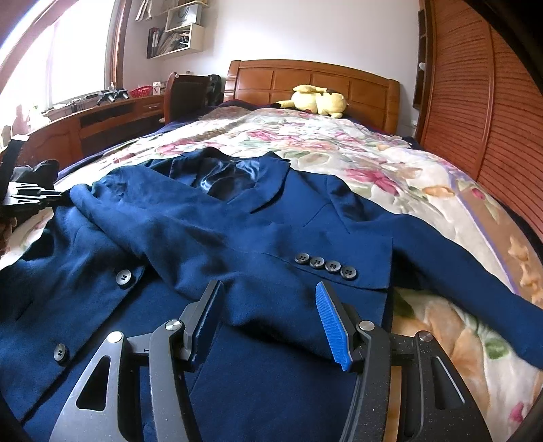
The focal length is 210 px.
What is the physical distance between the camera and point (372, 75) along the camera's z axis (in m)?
1.193

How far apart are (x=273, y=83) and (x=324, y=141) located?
4.230 feet

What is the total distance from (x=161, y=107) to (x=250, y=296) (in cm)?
191.2

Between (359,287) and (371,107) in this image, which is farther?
(371,107)

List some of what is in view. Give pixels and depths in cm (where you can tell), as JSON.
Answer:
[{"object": "desk", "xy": [101, 119]}, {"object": "yellow plush toy", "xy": [319, 99], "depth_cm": 119.6}, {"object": "slatted wardrobe", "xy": [475, 101]}, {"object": "dark blue coat", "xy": [169, 238], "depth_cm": 14.7}, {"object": "cuff buttons", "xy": [318, 263], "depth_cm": 14.9}, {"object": "floral blanket", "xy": [390, 169]}]

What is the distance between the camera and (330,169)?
1.085 ft

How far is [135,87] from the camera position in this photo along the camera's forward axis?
136.1 cm

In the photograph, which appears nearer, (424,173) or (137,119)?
(424,173)

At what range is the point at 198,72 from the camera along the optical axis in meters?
1.553

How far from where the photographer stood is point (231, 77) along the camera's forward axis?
4.849 feet

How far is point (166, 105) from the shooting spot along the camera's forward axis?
1027 millimetres

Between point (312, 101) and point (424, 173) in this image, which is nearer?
point (424, 173)

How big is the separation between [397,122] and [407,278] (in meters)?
1.667

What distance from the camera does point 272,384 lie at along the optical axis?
9.6 centimetres

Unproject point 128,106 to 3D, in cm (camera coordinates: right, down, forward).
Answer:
(-105.9, -92.6, 111.2)

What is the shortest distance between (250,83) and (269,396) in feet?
6.273

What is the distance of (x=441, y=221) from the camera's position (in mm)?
224

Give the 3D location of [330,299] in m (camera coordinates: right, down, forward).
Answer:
(0.027, 0.031, 0.092)
